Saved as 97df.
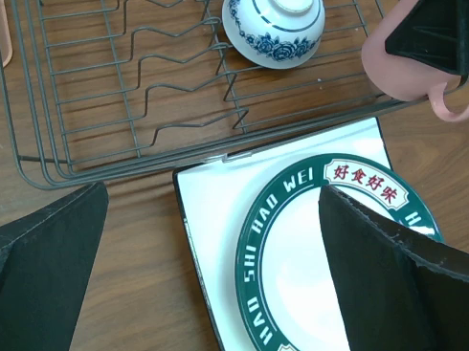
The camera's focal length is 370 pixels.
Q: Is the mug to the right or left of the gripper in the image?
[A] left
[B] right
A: B
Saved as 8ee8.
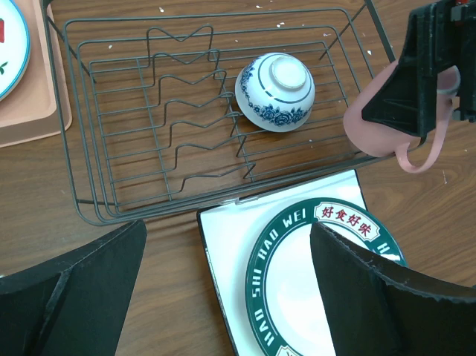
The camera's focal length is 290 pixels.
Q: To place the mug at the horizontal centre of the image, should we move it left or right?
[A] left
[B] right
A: A
